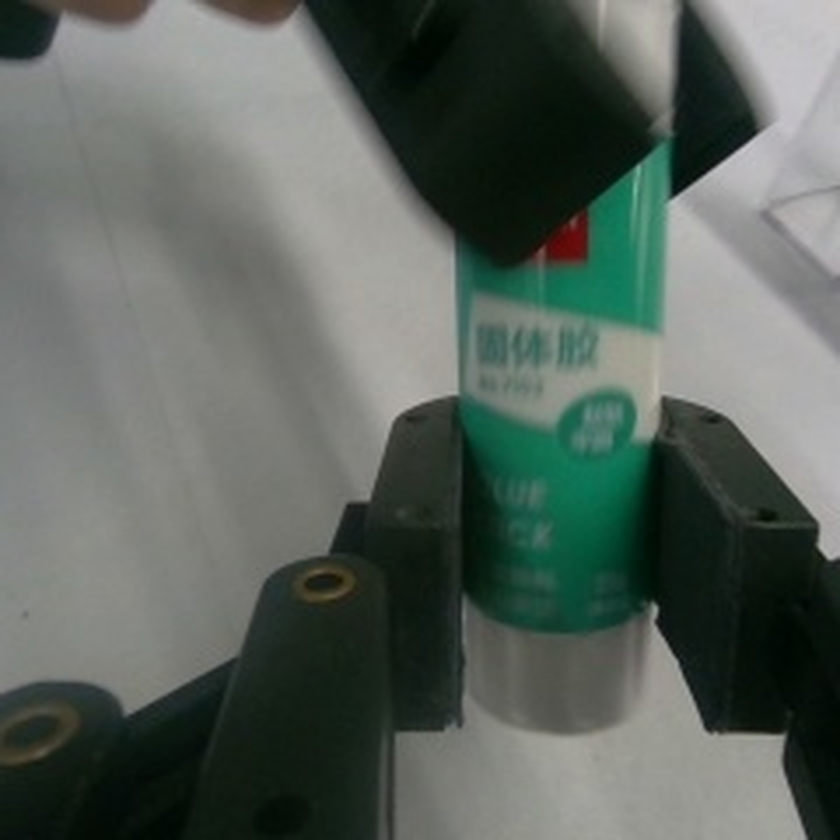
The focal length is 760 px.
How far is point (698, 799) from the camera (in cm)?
14.4
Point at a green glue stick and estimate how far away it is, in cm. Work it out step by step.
Pixel: (558, 313)
Edges: (467, 432), (649, 439)
Size in the image = √((649 - 467)² + (439 - 432)²) = 182 px
Physical size ≈ 2.0 cm
Depth = focal length · physical size / size in the image = 760 · 2.0 / 182 = 8.4 cm
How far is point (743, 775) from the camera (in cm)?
14.8
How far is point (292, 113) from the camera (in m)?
0.258
